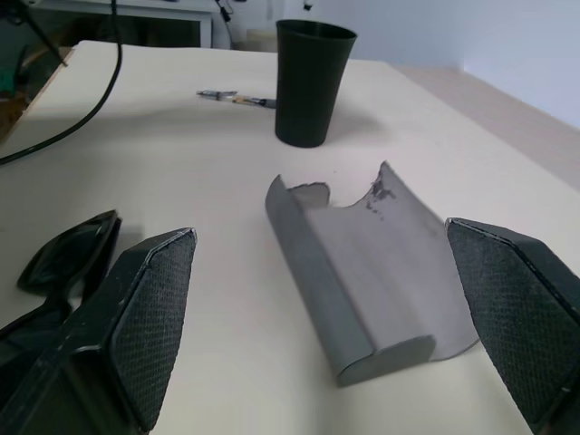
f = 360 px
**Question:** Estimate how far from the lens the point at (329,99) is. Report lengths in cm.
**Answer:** That's 37.5 cm.

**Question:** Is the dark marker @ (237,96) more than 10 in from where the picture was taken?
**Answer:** yes

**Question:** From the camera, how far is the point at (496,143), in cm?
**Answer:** It's 48.7 cm away.

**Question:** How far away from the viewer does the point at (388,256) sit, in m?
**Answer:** It's roughly 0.274 m from the lens.

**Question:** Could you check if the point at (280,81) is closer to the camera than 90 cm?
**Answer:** yes

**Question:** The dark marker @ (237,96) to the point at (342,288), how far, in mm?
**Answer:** Best guess: 360 mm.

